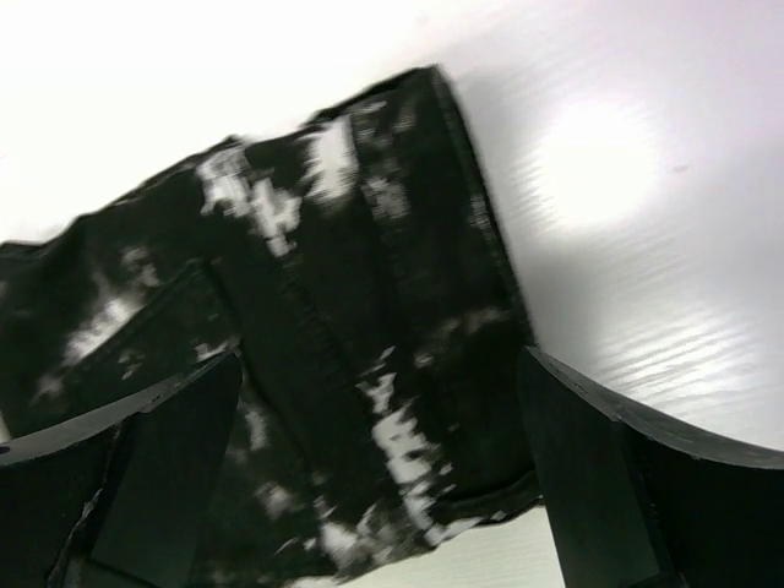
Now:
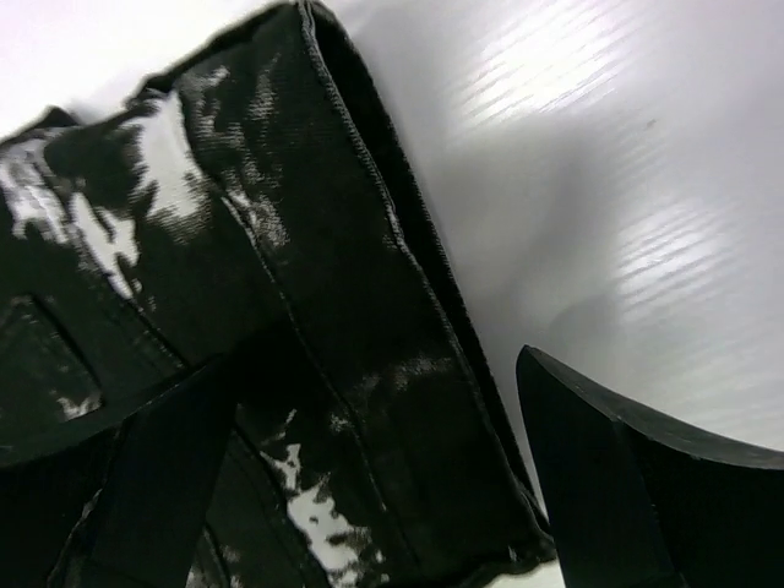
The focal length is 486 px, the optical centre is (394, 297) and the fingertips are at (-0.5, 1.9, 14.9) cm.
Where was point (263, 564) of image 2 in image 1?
[346, 481]
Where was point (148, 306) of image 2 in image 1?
[296, 261]
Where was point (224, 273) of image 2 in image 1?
[351, 240]
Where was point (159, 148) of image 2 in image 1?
[326, 151]
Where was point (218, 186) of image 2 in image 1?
[362, 176]
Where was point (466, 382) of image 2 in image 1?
[521, 330]
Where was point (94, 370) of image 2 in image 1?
[239, 316]
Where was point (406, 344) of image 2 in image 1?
[479, 298]
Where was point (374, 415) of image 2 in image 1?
[452, 351]
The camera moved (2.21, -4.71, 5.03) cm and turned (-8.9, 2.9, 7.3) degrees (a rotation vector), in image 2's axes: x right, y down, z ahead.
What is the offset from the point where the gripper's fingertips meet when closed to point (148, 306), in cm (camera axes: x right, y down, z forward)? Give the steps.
In image 1: (296, 261)
Lens distortion: small
With the camera's turn undone = (296, 261) rotated by (8.9, -2.9, -7.3) degrees = (259, 198)
Parallax in x = 259 - 148 = 111 px
Pixels from centre = 259 - 394 = -135 px
Depth = (focal length * move right - pixels from centre * move ahead) / parallax = (486 * 2.21 - (-135) * 5.03) / 111 = (1074.06 - (-679.05)) / 111 = 1753.11 / 111 = 15.8 cm
Right of the camera = (x - centre x) * depth / focal length = (148 - 394) * 15.8 / 486 = -8.0 cm
Down from the camera = (y - centre y) * depth / focal length = (306 - 297) * 15.8 / 486 = 0.3 cm
Offset = (right, down, depth) - fingertips = (-8.0, 0.3, 15.8) - (-0.5, 1.9, 14.9) = (-7.5, -1.6, 0.9) cm
Between the fingers? no
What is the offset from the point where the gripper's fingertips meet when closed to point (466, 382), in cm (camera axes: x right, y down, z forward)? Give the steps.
In image 1: (521, 330)
Lens distortion: small
With the camera's turn undone = (521, 330) rotated by (8.9, -2.9, -7.3) degrees = (494, 240)
Parallax in y = 240 - 382 = -142 px
Pixels from centre = 240 - 297 = -57 px
Depth = (focal length * move down - pixels from centre * move ahead) / parallax = (486 * (-4.71) - (-57) * 5.03) / (-142) = (-2289.06 - (-286.71)) / (-142) = -2002.35 / (-142) = 14.1 cm
Right of the camera = (x - centre x) * depth / focal length = (466 - 394) * 14.1 / 486 = 2.1 cm
Down from the camera = (y - centre y) * depth / focal length = (382 - 297) * 14.1 / 486 = 2.5 cm
Offset = (right, down, depth) - fingertips = (2.1, 2.5, 14.1) - (-0.5, 1.9, 14.9) = (2.6, 0.6, -0.8) cm
Between the fingers? maybe
